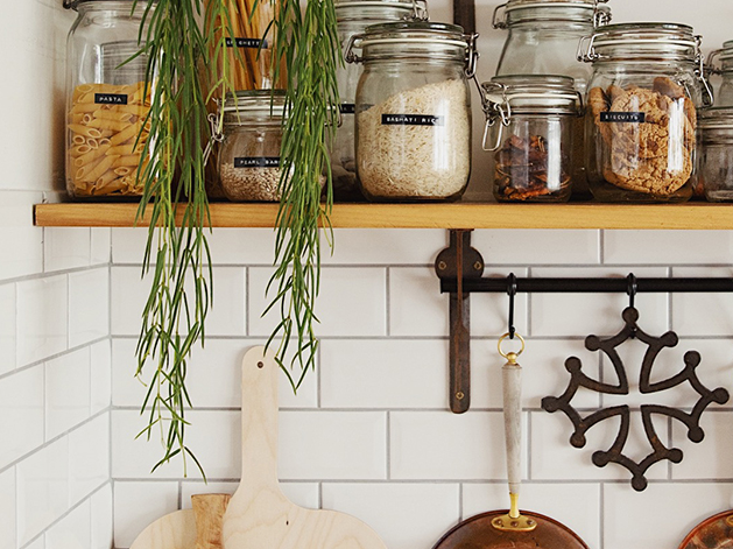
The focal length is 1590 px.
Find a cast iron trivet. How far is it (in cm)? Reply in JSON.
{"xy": [642, 407], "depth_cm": 171.0}
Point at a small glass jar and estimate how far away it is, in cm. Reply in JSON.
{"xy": [107, 84], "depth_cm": 156.1}
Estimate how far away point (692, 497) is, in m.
1.73
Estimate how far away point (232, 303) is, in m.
1.72
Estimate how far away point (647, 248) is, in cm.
172.1
